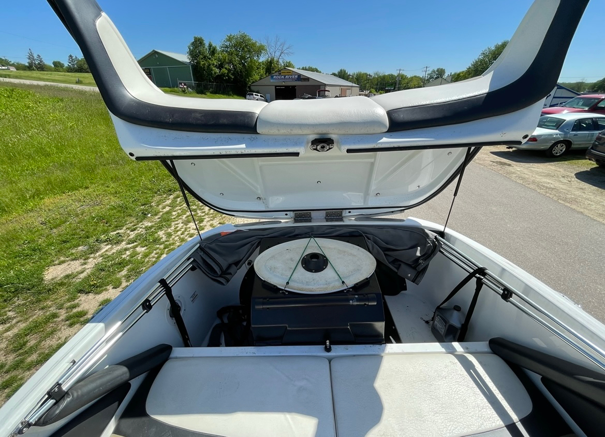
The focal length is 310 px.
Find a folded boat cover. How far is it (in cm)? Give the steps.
Location: (378, 240)
Endpoints: (194, 256), (439, 245)
Span in the image = √((439 − 194)² + (256 − 245)²) = 245 px
True span ≈ 131.4 cm
Depth = focal length × true span / span in the image = 310 × 131.4 / 245 = 166.3 cm
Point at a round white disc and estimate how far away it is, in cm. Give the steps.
Location: (317, 281)
Endpoints: (254, 267), (375, 264)
Span in the image = √((375 − 254)² + (267 − 264)²) = 121 px
True span ≈ 58.8 cm
Depth = focal length × true span / span in the image = 310 × 58.8 / 121 = 150.6 cm
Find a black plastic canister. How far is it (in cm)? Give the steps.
Location: (447, 323)
Endpoints: (439, 342), (456, 305)
Span in the image = √((456 − 439)² + (342 − 305)²) = 41 px
True span ≈ 20.9 cm
Depth = focal length × true span / span in the image = 310 × 20.9 / 41 = 158.0 cm
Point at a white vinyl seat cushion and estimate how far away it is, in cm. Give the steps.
Location: (425, 395)
Endpoints: (334, 395), (528, 395)
Span in the image = 528 − 334 = 194 px
True span ≈ 72.0 cm
Depth = focal length × true span / span in the image = 310 × 72.0 / 194 = 115.1 cm
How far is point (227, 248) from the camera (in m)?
1.661
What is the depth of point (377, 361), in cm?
127.3
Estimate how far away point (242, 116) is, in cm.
106.8
